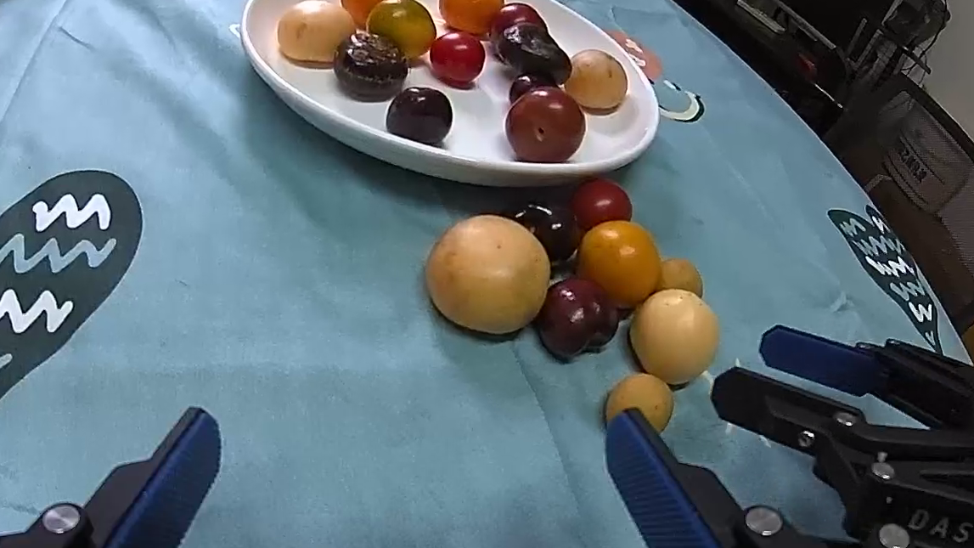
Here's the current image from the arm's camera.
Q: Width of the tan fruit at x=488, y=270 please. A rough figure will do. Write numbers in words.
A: Four centimetres.
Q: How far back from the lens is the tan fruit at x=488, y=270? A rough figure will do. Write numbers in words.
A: Eighteen centimetres.
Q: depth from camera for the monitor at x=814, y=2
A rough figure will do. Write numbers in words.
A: One hundred two centimetres.
